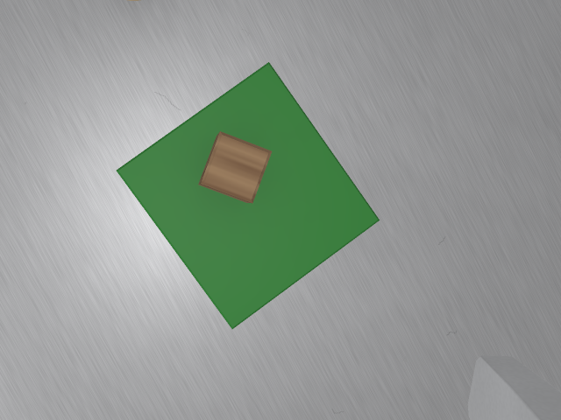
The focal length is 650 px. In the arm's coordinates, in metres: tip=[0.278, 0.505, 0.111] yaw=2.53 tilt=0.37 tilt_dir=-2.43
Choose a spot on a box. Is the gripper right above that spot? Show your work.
Box: pixel (283, 209)
Going straight down, the gripper lands at: (190, 275)
Offset right in the picture ≈ 0.039 m
Offset up in the picture ≈ 0.032 m
Picture right, in the arm's axes = (cos(yaw), sin(yaw)) = (cos(2.53), sin(2.53)) = (-0.819, 0.574)
Picture up, in the arm's axes = (-sin(yaw), cos(yaw)) = (-0.574, -0.819)
Move = offset right × picture right + offset up × picture up = 0.039 × (-0.819, 0.574) + 0.032 × (-0.574, -0.819) = (-0.050, -0.004) m
New position = tip + move = (0.278, 0.505) + (-0.050, -0.004) = (0.228, 0.501) m
Length of the move = √((-0.050)² + (-0.004)²) = 0.050 m
Lined up (within 0.02 m)? 0.050 ≥ 0.02, so no
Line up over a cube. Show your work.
Cube: pixel (235, 167)
Going straight down, the gripper lands at: (190, 275)
Offset right in the picture ≈ 0.015 m
Offset up in the picture ≈ 0.048 m
Picture right, in the arm's axes = (cos(yaw), sin(yaw)) = (cos(2.53), sin(2.53)) = (-0.819, 0.574)
Picture up, in the arm's axes = (-sin(yaw), cos(yaw)) = (-0.574, -0.819)
Move = offset right × picture right + offset up × picture up = 0.015 × (-0.819, 0.574) + 0.048 × (-0.574, -0.819) = (-0.040, -0.031) m
New position = tip + move = (0.278, 0.505) + (-0.040, -0.031) = (0.238, 0.474) m
Length of the move = √((-0.040)² + (-0.031)²) = 0.051 m
Lined up before moving (within 0.02 m)? 0.051 ≥ 0.02, so no
